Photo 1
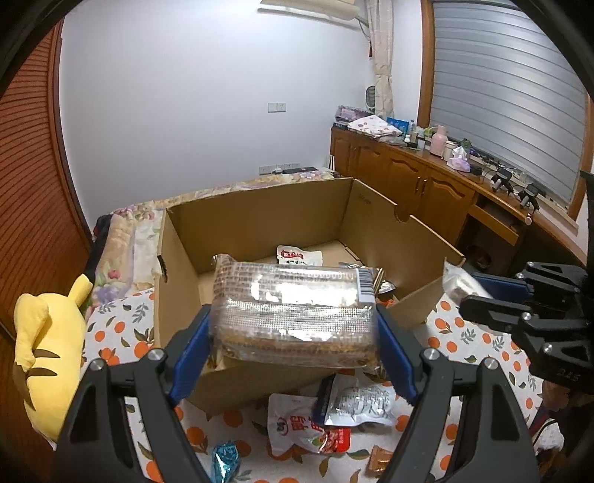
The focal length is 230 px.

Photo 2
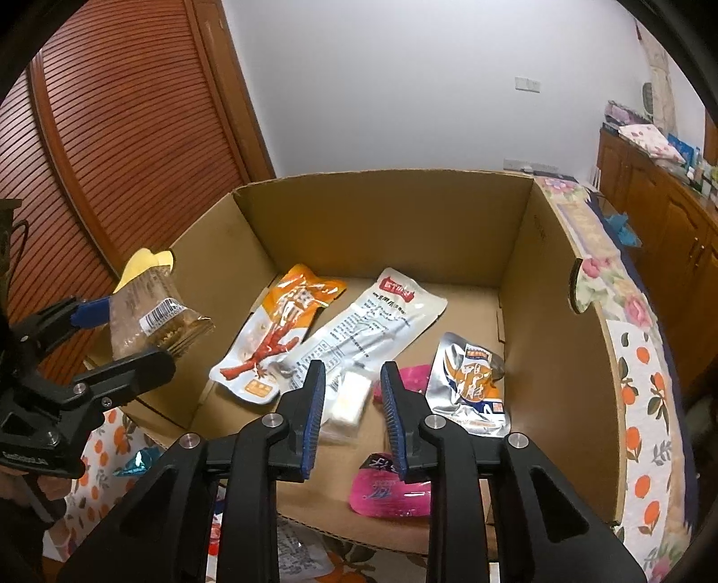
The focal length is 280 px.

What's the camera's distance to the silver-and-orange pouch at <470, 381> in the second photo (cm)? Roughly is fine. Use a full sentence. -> Measured from the camera, the silver-and-orange pouch at <470, 381> in the second photo is 17 centimetres away.
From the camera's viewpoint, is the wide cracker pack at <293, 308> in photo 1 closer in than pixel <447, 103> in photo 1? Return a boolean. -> true
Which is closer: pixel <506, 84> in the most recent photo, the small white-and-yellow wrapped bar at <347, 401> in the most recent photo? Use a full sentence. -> Of pixel <506, 84> in the most recent photo and the small white-and-yellow wrapped bar at <347, 401> in the most recent photo, the lower depth value goes to the small white-and-yellow wrapped bar at <347, 401> in the most recent photo.
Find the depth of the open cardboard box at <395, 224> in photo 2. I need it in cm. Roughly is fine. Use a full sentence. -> The open cardboard box at <395, 224> in photo 2 is at a depth of 25 centimetres.
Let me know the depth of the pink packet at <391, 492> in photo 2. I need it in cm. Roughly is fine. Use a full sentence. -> Looking through the camera, the pink packet at <391, 492> in photo 2 is about 13 centimetres away.
